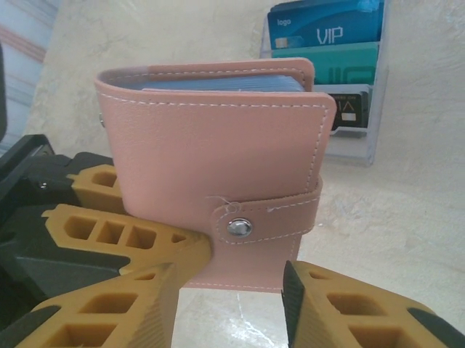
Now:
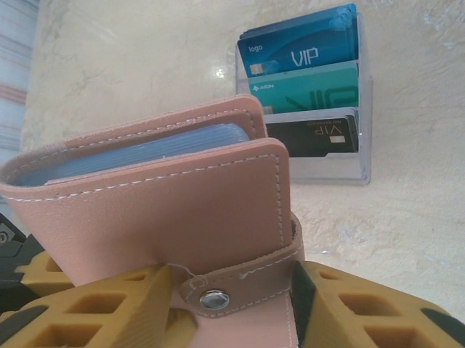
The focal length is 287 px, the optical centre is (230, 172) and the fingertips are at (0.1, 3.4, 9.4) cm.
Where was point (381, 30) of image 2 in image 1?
[403, 24]
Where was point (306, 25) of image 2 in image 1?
[335, 4]
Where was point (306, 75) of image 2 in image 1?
[328, 52]
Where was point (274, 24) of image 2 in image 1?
[305, 0]
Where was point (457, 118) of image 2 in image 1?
[463, 111]
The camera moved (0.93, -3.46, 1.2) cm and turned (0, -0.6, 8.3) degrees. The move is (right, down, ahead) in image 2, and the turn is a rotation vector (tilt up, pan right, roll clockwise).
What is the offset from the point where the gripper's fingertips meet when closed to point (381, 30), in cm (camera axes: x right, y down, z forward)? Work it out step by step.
Same point in image 1: (403, 24)
Lens distortion: small
Corrected for the turn = (403, 24) rotated by (0, 0.6, -8.3) degrees = (384, -1)
Shift in y = -1 − 30 = -31 px
Pixels from centre = -1 − 172 = -173 px
Depth = (focal length × move down − pixels from centre × move ahead) / shift = (287 × (-3.46) − (-173) × 1.2) / (-31) = (-993.02 − (-207.6)) / (-31) = -785.42 / (-31) = 25.3 cm
Right of the camera ≈ 13.4 cm
Down from the camera ≈ -12.7 cm
From the fingertips = (right, down, depth) − fingertips = (13.4, -12.7, 25.3) − (0.1, 3.4, 9.4) = (13.3, -16.1, 15.9) cm
Between the fingers? no
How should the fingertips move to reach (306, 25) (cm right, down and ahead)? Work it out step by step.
Same point in image 1: (335, 4)
Lens distortion: small
Corrected for the turn = (335, 4) rotated by (0, 0.6, -8.3) degrees = (313, -10)
Shift in y = -10 − 25 = -35 px
Pixels from centre = -10 − 172 = -182 px
Depth = (focal length × move down − pixels from centre × move ahead) / shift = (287 × (-3.46) − (-182) × 1.2) / (-35) = (-993.02 − (-218.4)) / (-35) = -774.62 / (-35) = 22.1 cm
Right of the camera = (x − centre x) × depth / focal length = (306 − 230) × 22.1 / 287 = 5.9 cm
Down from the camera = (y − centre y) × depth / focal length = (25 − 172) × 22.1 / 287 = -11.3 cm
From the fingertips = (right, down, depth) − fingertips = (5.9, -11.3, 22.1) − (0.1, 3.4, 9.4) = (5.8, -14.7, 12.7) cm
Between the fingers? no
